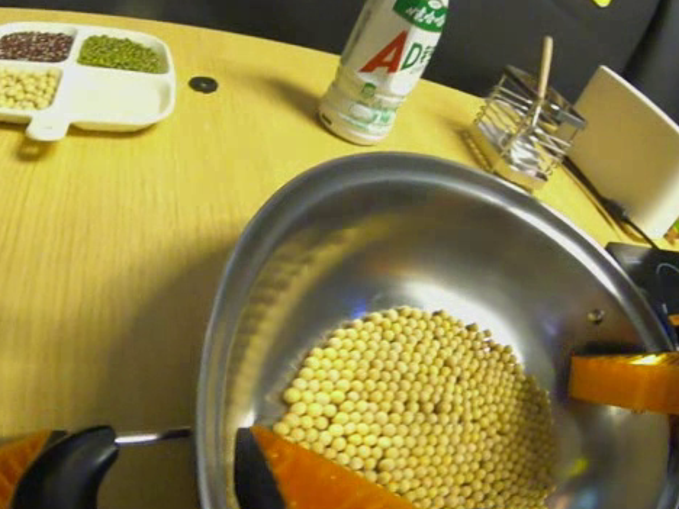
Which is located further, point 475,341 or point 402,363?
point 475,341

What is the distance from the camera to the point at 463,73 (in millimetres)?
688

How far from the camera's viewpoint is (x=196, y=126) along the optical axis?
0.302 metres

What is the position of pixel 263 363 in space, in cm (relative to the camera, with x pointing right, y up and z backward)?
(-2.9, -5.1, -18.6)

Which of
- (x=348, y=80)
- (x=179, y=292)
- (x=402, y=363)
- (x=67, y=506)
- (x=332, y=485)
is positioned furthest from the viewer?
(x=348, y=80)

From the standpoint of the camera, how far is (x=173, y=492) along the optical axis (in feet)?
0.475

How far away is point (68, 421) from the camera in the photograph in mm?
138

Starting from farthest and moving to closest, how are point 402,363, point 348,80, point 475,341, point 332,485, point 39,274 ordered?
point 348,80
point 475,341
point 402,363
point 39,274
point 332,485

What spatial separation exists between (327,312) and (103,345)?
0.105 meters

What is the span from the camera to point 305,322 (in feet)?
0.697

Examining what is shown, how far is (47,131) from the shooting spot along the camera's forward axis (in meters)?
0.204

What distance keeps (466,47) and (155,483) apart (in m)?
0.732

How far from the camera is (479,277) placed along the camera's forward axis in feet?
0.926

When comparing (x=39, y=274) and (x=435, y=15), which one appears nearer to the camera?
(x=39, y=274)

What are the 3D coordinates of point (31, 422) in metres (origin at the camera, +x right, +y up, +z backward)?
(-0.103, -0.073, -0.129)

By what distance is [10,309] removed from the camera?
0.153m

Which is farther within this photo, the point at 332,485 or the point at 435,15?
the point at 435,15

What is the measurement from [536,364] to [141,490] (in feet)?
0.812

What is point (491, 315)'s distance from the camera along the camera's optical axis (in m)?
0.286

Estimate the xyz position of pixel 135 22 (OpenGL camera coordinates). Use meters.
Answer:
(-0.196, 0.284, -0.402)

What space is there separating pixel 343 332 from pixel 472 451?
10.4 centimetres

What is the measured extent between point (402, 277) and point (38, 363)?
19.0 centimetres

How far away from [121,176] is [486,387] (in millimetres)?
252
